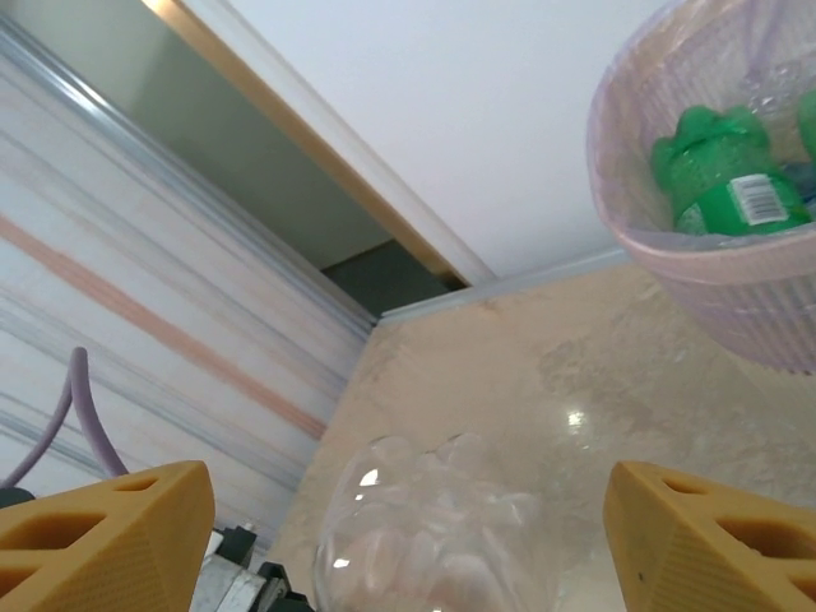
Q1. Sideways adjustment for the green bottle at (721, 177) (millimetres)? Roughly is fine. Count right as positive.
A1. 171

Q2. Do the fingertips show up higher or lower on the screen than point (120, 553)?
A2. Higher

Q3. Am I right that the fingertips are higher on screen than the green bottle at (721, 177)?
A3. No

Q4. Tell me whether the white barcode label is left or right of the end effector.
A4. right

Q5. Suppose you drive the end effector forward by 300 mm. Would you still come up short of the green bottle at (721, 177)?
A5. No

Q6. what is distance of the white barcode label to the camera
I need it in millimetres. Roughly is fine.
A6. 257

